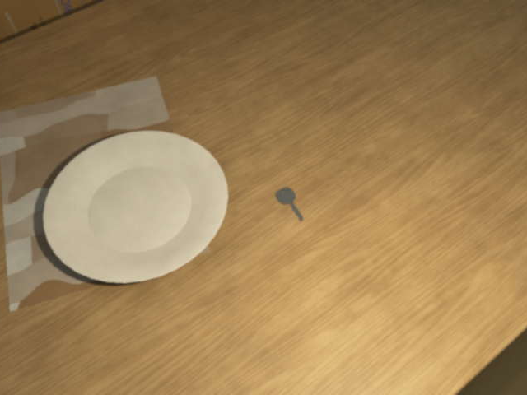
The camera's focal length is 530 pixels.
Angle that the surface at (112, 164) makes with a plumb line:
71 deg
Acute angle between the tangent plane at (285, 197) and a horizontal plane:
0 deg
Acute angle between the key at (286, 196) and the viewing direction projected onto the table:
25 deg
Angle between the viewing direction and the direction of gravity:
34 deg
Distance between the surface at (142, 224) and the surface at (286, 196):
206 mm
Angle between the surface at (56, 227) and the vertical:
67 deg
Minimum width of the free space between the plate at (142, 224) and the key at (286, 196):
71 mm
